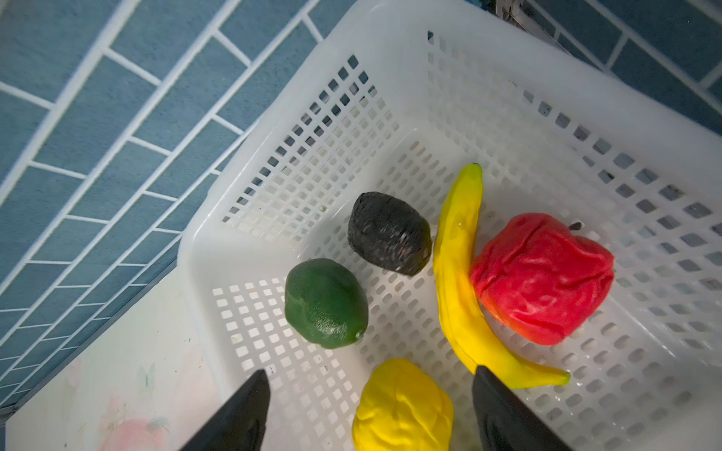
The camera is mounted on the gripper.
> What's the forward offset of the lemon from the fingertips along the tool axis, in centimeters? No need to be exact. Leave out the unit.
4
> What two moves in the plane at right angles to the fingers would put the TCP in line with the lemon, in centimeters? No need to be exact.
3 to the right, 8 down
